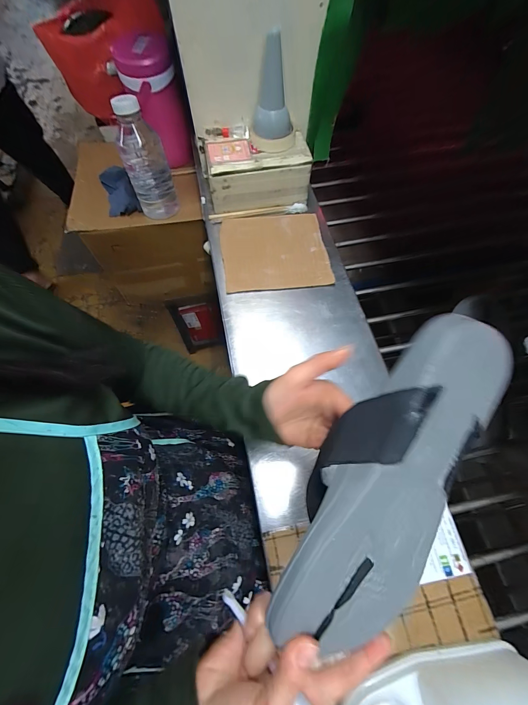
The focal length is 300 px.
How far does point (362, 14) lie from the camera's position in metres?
0.52

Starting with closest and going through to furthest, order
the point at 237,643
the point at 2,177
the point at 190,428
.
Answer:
the point at 237,643 < the point at 190,428 < the point at 2,177

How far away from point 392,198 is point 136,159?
1.874ft

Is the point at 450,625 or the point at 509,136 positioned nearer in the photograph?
the point at 450,625

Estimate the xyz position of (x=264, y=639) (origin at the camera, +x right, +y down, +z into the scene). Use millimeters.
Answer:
(0, 208, 218)

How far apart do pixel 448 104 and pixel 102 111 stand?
85.7 centimetres

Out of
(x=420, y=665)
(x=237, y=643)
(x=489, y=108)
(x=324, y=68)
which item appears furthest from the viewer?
(x=489, y=108)

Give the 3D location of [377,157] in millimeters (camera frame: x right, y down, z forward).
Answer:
(303, -521, 804)

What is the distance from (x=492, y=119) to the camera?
72.4 cm

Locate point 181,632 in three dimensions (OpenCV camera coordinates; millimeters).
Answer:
(-94, 321, 345)

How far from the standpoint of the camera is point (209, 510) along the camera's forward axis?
0.40m

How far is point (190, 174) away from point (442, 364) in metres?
0.82

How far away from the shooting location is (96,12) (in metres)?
0.66

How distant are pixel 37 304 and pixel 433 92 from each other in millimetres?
928

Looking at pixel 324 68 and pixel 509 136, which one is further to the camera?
pixel 509 136

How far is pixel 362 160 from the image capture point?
0.80 metres

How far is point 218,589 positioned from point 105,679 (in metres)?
0.21

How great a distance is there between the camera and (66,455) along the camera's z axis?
0.20m

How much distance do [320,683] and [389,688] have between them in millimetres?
128

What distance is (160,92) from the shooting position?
0.66 m

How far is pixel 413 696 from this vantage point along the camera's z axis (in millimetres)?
279

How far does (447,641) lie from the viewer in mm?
325

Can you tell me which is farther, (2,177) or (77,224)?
(2,177)
